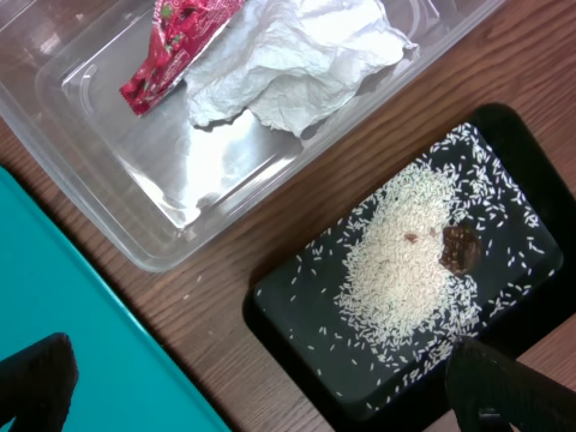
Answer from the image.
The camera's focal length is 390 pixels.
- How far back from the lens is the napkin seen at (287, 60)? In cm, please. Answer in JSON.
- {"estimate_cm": 26.8}
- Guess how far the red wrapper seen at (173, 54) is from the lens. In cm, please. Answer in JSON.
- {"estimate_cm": 28.9}
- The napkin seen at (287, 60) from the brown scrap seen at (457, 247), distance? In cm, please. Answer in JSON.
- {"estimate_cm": 21.6}
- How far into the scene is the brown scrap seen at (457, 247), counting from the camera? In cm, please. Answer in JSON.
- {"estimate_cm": 33.7}
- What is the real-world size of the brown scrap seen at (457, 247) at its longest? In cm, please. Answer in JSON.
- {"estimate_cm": 4.8}
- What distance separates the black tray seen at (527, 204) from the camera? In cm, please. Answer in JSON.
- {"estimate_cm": 34.8}
